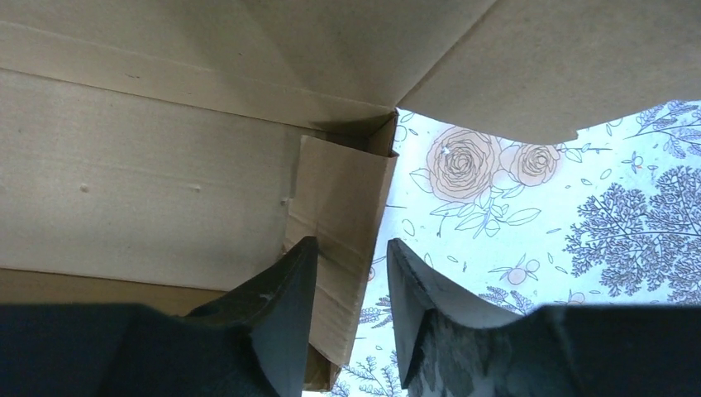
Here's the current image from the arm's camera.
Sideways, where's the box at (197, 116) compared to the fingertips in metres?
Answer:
left by 0.070
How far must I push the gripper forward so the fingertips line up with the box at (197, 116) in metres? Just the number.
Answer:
0.052
